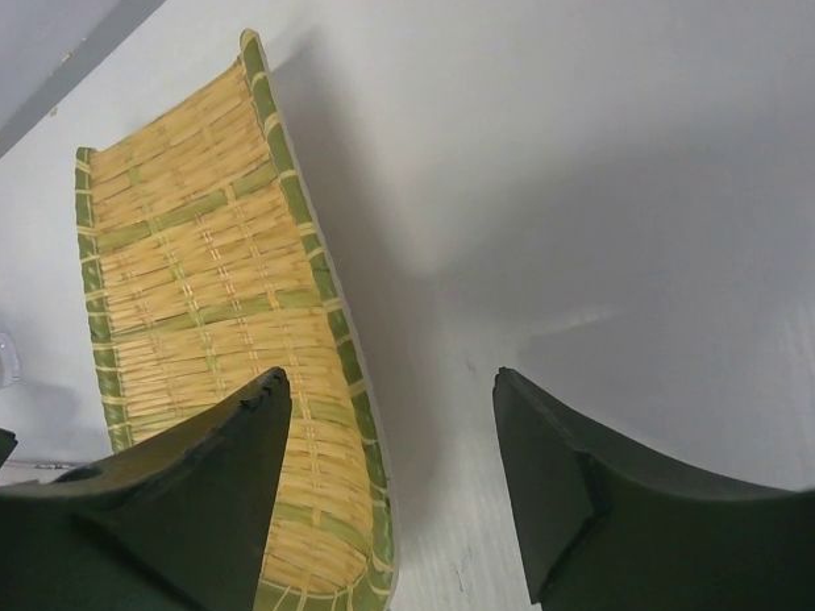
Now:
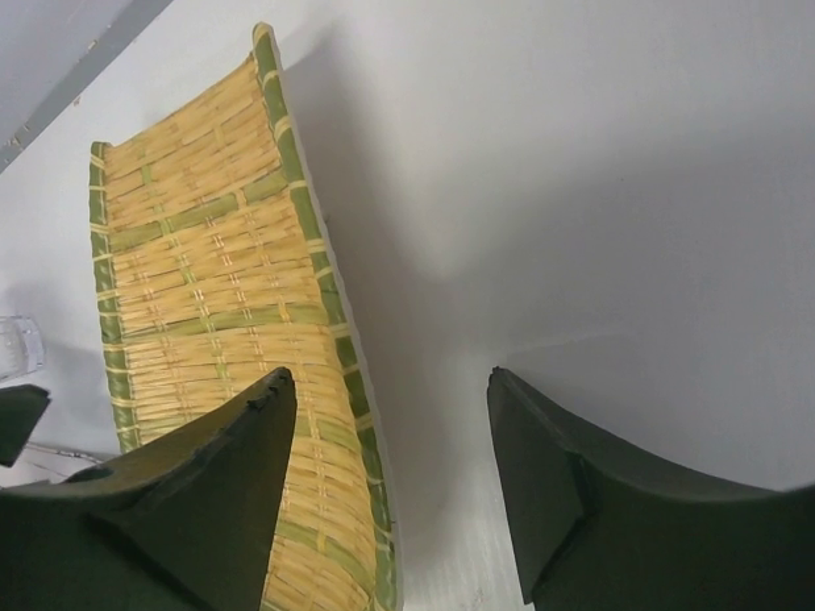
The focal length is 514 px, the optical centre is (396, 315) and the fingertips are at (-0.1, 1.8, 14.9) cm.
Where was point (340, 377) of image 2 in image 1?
[331, 352]
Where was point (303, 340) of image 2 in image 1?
[293, 324]
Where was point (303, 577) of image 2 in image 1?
[300, 553]
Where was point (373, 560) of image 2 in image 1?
[369, 522]
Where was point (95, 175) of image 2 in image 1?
[81, 180]
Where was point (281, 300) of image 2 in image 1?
[270, 289]
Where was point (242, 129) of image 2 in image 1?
[231, 128]
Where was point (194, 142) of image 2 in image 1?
[182, 143]
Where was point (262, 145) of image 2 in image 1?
[251, 141]
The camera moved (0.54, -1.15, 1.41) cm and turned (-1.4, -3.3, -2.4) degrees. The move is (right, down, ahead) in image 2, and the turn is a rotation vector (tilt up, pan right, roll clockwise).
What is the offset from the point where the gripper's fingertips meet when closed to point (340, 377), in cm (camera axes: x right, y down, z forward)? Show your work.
Same point in image 1: (331, 352)
Lens distortion: small
With the camera's turn undone = (331, 352) rotated by (1.4, 3.3, 2.4) degrees = (360, 337)
Parallax in y = 337 - 377 = -40 px
Pixels from centre = 337 - 315 = 22 px
Depth = (focal length * move down - pixels from centre * move ahead) / parallax = (514 * (-1.15) - 22 * 1.41) / (-40) = (-591.1 - 31.02) / (-40) = -622.12 / (-40) = 15.6 cm
Right of the camera = (x - centre x) * depth / focal length = (340 - 396) * 15.6 / 514 = -1.7 cm
Down from the camera = (y - centre y) * depth / focal length = (377 - 315) * 15.6 / 514 = 1.9 cm
Offset = (right, down, depth) - fingertips = (-1.7, 1.9, 15.6) - (-0.1, 1.8, 14.9) = (-1.6, 0.1, 0.7) cm
Between the fingers? yes
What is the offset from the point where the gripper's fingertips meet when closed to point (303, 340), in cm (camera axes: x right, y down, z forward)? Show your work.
Same point in image 1: (293, 324)
Lens distortion: small
With the camera's turn undone = (293, 324) rotated by (1.4, 3.3, 2.4) degrees = (323, 308)
Parallax in y = 308 - 340 = -32 px
Pixels from centre = 308 - 315 = -7 px
Depth = (focal length * move down - pixels from centre * move ahead) / parallax = (514 * (-1.15) - (-7) * 1.41) / (-32) = (-591.1 - (-9.87)) / (-32) = -581.23 / (-32) = 18.2 cm
Right of the camera = (x - centre x) * depth / focal length = (303 - 396) * 18.2 / 514 = -3.3 cm
Down from the camera = (y - centre y) * depth / focal length = (340 - 315) * 18.2 / 514 = 0.9 cm
Offset = (right, down, depth) - fingertips = (-3.3, 0.9, 18.2) - (-0.1, 1.8, 14.9) = (-3.2, -0.9, 3.3) cm
Between the fingers? no
